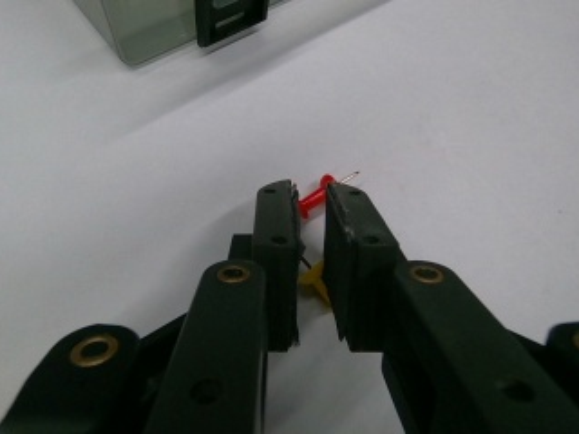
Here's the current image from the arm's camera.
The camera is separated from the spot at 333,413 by 9.5 centimetres.
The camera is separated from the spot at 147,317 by 9.8 centimetres.
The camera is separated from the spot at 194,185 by 11.4 centimetres.
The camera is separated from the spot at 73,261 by 10.0 centimetres.
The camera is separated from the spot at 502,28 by 16.4 centimetres.
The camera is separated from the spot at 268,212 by 8.4 centimetres.
